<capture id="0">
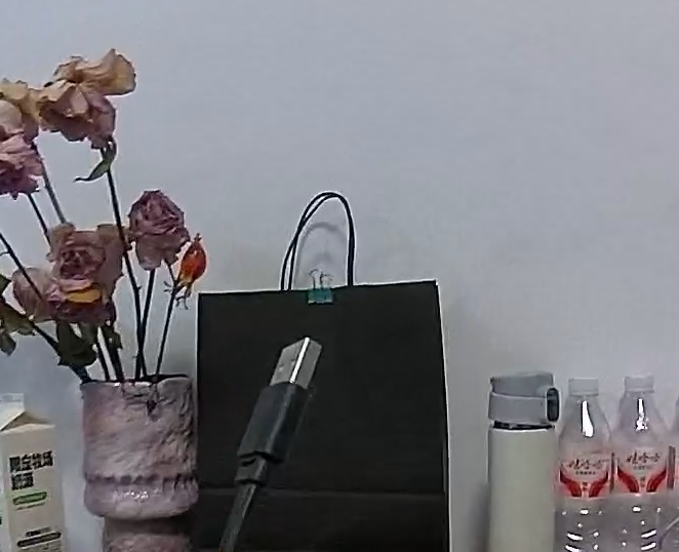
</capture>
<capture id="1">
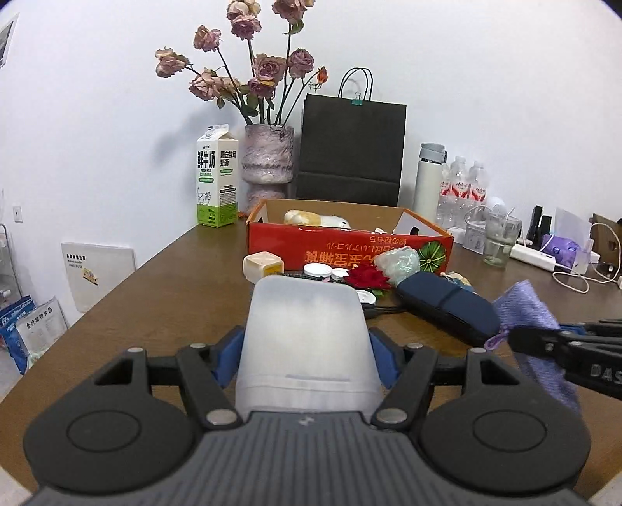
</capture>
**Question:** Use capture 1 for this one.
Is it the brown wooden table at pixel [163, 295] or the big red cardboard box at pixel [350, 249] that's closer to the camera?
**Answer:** I'd say the brown wooden table.

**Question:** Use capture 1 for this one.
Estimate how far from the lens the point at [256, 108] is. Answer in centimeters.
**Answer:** About 62.8 centimeters from the camera.

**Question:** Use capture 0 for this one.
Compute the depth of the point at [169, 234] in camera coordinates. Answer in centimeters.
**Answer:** Approximately 71.3 centimeters.

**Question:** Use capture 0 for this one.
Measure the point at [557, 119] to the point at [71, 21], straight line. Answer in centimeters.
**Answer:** My estimate is 62.9 centimeters.

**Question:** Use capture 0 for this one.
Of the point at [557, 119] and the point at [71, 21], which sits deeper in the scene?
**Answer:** The point at [71, 21] is deeper.

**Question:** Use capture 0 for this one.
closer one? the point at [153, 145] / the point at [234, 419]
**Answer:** The point at [234, 419].

